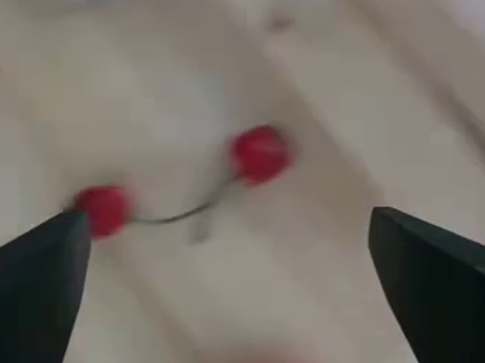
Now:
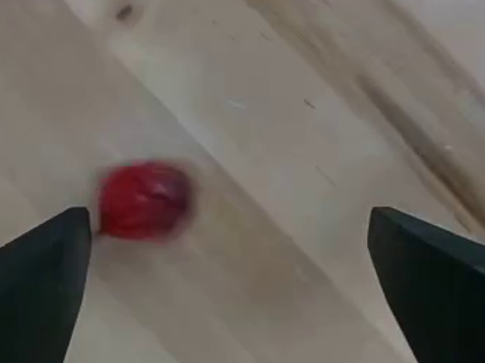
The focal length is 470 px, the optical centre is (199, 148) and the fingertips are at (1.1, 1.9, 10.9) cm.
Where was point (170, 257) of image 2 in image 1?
[276, 194]
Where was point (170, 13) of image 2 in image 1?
[310, 27]
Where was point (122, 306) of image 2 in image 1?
[241, 229]
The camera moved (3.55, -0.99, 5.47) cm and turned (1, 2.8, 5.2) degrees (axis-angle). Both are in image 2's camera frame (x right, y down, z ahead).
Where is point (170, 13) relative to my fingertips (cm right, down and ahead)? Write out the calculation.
In image 1: (310, 27)
Lens distortion: small
With the camera's turn undone = (310, 27) rotated by (-1, -2.8, -5.2) degrees = (275, 28)
Disparity in x = 275 − 170 = 105 px
Pixels from centre = 275 − 199 = 76 px
Depth = (focal length × move right − pixels from centre × move ahead) ÷ disparity = (470 × 3.55 − 76 × 5.47) ÷ 105 = (1668.5 − 415.72) ÷ 105 = 1252.78 ÷ 105 = 11.9 cm
Right of the camera = (x − centre x) × depth ÷ focal length = (170 − 199) × 11.9 ÷ 470 = -0.7 cm
Down from the camera = (y − centre y) × depth ÷ focal length = (13 − 148) × 11.9 ÷ 470 = -3.4 cm
Offset = (right, down, depth) − fingertips = (-0.7, -3.4, 11.9) − (1.1, 1.9, 10.9) = (-1.8, -5.3, 1.0) cm
Would the fingertips close on that exact spot? no
